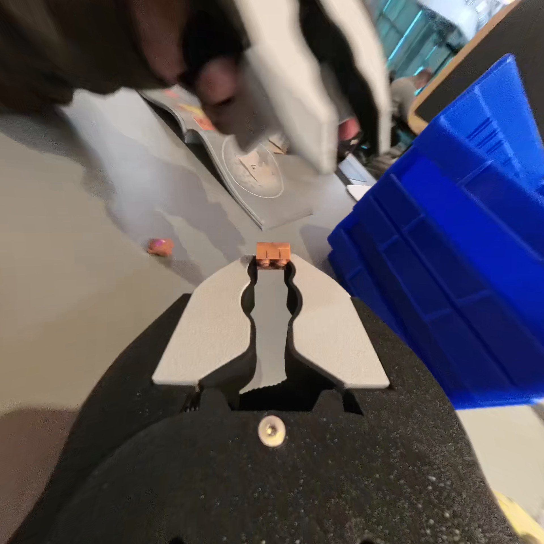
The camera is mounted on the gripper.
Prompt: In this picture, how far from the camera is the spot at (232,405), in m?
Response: ~0.158 metres.

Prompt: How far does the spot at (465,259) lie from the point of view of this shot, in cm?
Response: ~17.0 centimetres.

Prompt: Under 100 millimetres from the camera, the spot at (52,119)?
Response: No.

